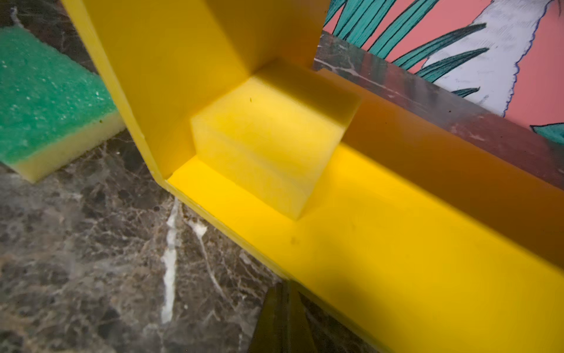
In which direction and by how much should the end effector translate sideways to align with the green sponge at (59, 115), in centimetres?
12.4 centimetres left or so.
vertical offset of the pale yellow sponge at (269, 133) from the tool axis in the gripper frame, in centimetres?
Go 6.2 centimetres up.
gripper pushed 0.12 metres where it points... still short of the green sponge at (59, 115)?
No.
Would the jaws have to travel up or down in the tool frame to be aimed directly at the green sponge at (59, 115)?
Move up.
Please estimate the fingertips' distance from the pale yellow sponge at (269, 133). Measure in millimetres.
Roughly 76 millimetres.
